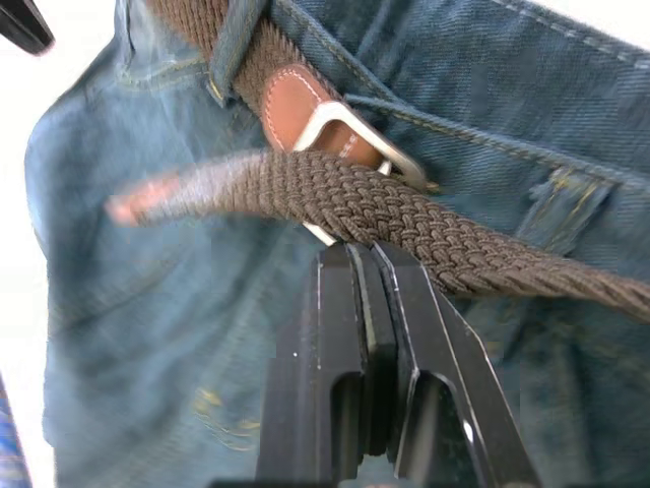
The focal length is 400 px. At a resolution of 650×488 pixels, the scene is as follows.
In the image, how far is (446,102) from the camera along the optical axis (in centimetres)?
12.0

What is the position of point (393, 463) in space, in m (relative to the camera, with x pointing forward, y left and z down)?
(0.067, -0.012, 0.037)

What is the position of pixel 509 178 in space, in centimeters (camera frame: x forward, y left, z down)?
(11.2, -5.2, -1.8)

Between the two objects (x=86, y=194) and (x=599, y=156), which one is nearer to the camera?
(x=599, y=156)

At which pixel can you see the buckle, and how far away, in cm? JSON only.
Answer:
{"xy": [350, 136], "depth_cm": 11.6}

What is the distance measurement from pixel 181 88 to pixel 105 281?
90 millimetres

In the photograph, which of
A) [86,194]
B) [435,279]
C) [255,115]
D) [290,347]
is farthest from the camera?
[86,194]

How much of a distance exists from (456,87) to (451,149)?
1.8 cm

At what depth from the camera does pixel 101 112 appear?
21.2cm

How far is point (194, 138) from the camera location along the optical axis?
0.166m

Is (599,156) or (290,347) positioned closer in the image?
(290,347)

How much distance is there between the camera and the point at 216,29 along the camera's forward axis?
132 mm

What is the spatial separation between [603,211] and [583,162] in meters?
0.014

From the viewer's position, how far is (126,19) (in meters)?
0.206

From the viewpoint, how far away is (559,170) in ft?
0.348

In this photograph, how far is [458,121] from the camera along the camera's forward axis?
0.390 feet

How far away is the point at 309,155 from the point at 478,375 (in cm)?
7.2

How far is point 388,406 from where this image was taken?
65mm
